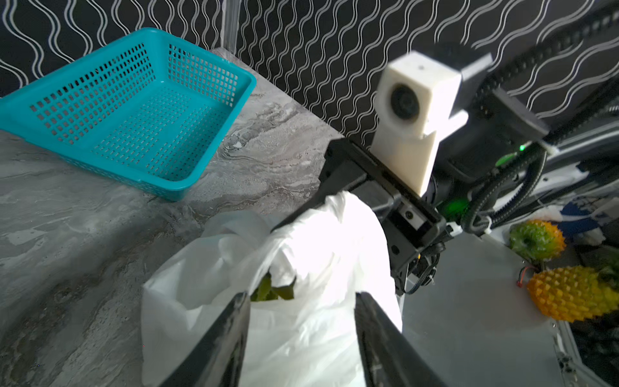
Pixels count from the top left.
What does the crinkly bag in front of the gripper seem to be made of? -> It seems to be made of thin plastic.
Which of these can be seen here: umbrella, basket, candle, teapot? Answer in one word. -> Basket
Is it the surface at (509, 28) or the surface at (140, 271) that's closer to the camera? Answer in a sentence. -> The surface at (140, 271) is nearer.
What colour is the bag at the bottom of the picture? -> White
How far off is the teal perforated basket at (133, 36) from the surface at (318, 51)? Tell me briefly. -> Close to 45.1 cm.
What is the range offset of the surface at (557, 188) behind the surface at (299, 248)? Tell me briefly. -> 11.9 cm farther.
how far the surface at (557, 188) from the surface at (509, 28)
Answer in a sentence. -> They're about 39.4 cm apart.
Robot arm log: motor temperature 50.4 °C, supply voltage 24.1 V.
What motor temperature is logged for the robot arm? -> 50.4 °C
